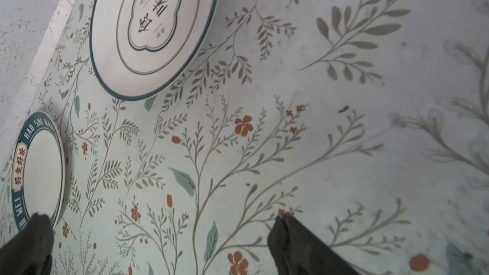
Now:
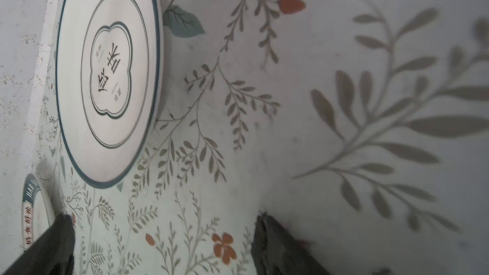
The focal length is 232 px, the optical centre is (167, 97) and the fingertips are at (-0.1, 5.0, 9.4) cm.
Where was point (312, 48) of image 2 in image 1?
out of view
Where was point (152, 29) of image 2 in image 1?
out of view
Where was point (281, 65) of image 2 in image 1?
[300, 5]
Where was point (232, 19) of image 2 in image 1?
out of view
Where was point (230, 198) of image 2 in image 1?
[253, 92]
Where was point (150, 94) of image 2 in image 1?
[200, 26]
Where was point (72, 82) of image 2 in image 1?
[108, 26]
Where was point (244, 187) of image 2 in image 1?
[264, 83]
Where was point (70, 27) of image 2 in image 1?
out of view
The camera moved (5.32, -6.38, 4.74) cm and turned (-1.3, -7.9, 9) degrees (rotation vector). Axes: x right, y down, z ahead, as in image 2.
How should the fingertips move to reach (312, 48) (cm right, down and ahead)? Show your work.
Same point in image 1: out of view, so can't triangulate
Estimated depth ≈ 8.4 cm
Right of the camera = (x - centre x) × depth / focal length = (312 - 167) × 8.4 / 232 = 5.2 cm
Down from the camera = (y - centre y) × depth / focal length = (48 - 97) × 8.4 / 232 = -1.8 cm
Offset = (right, down, depth) - fingertips = (5.2, -1.8, 8.4) - (-0.1, 5.0, 9.4) = (5.3, -6.8, -1.0) cm
Between the fingers? no
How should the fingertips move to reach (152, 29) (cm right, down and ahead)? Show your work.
Same point in image 1: out of view, so can't triangulate
Estimated depth ≈ 13.6 cm
Right of the camera ≈ -0.9 cm
Down from the camera ≈ -3.7 cm
Offset = (right, down, depth) - fingertips = (-0.9, -3.7, 13.6) - (-0.1, 5.0, 9.4) = (-0.8, -8.7, 4.2) cm
Between the fingers? no
